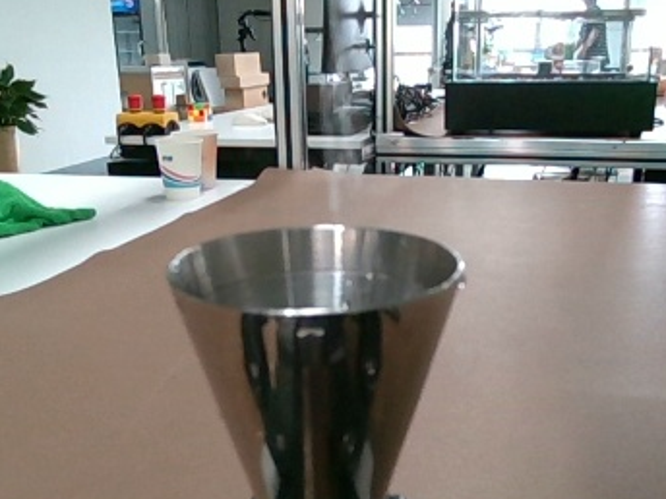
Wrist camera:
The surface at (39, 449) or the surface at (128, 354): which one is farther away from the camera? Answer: the surface at (128, 354)
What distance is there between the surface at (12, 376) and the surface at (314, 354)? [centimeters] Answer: 43.7 centimeters
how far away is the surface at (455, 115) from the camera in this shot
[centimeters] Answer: 179.4 centimeters
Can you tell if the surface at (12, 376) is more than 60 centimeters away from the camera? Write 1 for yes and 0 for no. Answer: 0
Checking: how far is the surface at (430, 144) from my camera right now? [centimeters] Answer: 176.0 centimeters
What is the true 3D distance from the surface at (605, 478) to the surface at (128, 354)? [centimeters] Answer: 32.2 centimeters
